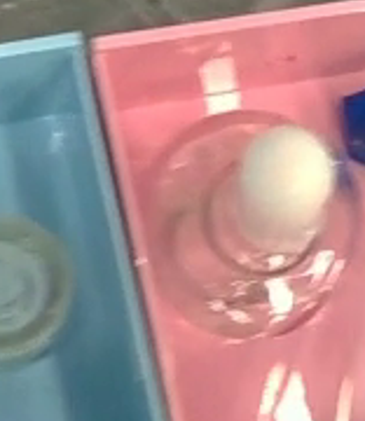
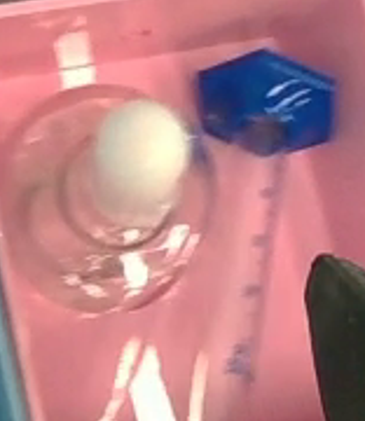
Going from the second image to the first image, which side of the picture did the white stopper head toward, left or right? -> right
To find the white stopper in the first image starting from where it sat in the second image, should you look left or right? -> right
